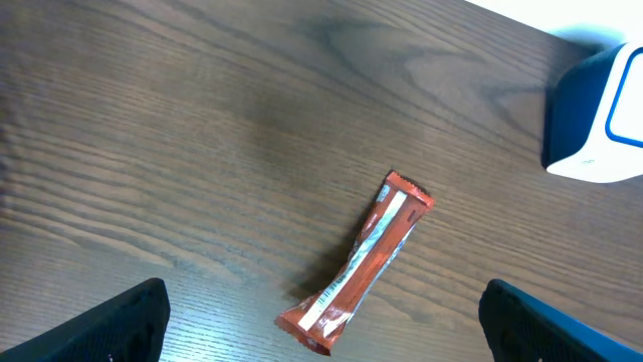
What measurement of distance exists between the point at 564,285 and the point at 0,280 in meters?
0.514

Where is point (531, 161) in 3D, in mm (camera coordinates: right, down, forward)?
(229, -22, 356)

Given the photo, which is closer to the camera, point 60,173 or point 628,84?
point 60,173

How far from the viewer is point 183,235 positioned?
279 millimetres

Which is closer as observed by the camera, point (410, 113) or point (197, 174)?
point (197, 174)

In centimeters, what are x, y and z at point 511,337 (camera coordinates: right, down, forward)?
(4.7, 3.9, 8.0)

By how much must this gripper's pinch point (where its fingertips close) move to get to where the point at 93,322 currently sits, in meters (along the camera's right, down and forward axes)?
(-0.047, -0.004, -0.028)

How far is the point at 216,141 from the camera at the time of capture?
0.296m

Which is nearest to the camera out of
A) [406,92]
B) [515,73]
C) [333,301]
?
[333,301]

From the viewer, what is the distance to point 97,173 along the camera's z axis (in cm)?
27.3

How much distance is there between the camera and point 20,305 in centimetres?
25.0

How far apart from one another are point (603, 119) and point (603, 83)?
0.105 ft

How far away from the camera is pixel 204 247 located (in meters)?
0.281

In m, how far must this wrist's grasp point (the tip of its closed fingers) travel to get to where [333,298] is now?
0.181

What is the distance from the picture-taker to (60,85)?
277 mm

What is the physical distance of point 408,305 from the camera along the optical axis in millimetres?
308

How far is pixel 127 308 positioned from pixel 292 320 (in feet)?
0.643

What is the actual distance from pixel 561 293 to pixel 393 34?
32.5 cm

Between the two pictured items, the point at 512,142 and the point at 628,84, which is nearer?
the point at 628,84

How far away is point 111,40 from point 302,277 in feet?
0.898

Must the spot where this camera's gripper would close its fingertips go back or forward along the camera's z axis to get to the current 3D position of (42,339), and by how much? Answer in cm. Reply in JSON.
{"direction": "back", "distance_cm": 3.5}

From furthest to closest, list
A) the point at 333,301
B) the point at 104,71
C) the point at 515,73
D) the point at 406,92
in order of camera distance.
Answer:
1. the point at 515,73
2. the point at 406,92
3. the point at 104,71
4. the point at 333,301

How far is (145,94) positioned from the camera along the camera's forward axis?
289mm

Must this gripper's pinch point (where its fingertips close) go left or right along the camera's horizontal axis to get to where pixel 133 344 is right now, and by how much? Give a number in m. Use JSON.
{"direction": "left", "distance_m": 0.047}

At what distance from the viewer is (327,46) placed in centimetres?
32.8

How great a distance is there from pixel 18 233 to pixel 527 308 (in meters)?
0.342

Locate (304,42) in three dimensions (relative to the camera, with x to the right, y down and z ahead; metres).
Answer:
(-0.019, -0.138, 0.325)
